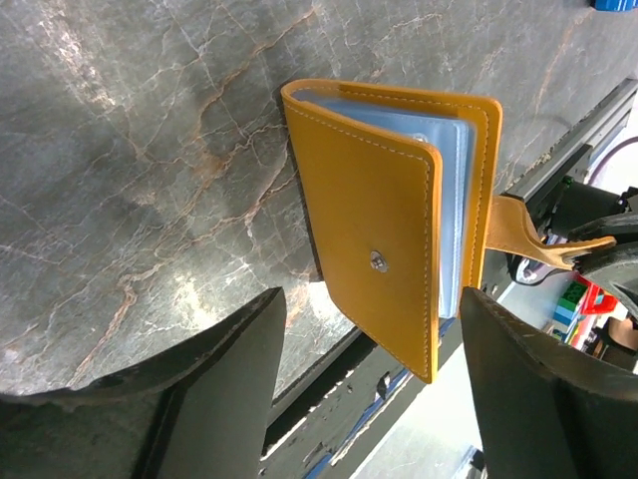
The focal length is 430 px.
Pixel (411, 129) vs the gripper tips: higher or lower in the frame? higher
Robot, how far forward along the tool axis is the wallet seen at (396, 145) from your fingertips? 1.2 centimetres
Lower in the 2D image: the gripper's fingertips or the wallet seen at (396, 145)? the gripper's fingertips
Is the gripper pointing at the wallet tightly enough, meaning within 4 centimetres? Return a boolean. false
